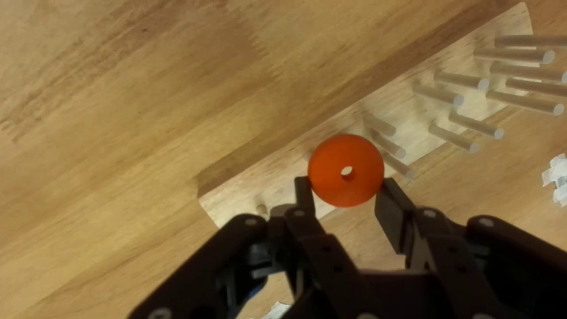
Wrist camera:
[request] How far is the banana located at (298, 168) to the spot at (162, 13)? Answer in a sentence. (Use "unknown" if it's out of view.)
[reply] unknown
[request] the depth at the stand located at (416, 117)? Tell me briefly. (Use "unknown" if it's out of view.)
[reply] 19.1 centimetres or so.
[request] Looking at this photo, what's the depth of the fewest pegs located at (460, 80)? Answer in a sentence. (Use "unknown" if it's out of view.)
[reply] It's roughly 16.3 centimetres from the lens.
